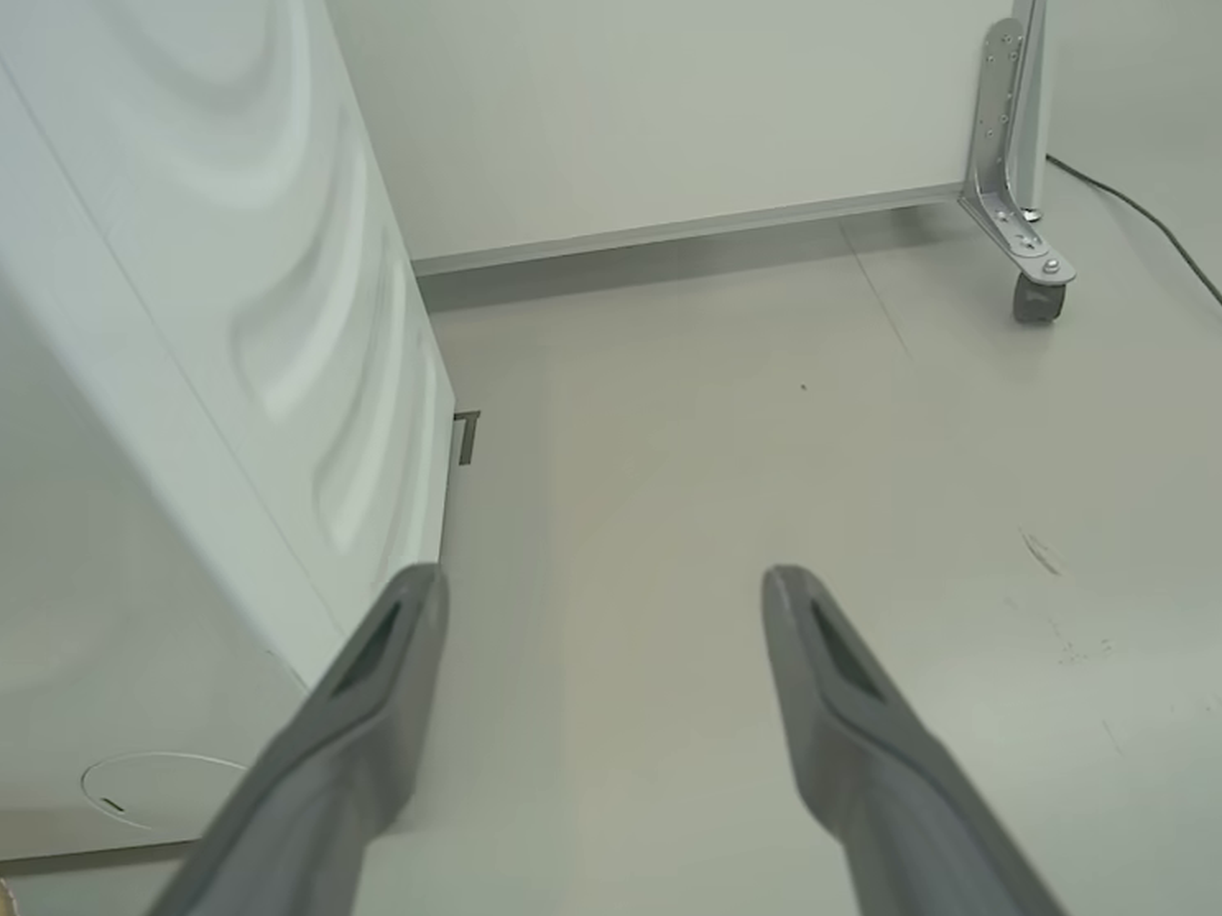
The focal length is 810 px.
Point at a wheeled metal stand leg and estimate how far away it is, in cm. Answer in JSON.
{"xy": [985, 198], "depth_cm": 78.6}
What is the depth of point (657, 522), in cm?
62.7
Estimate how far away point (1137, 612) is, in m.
0.513
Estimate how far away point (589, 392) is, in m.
0.754
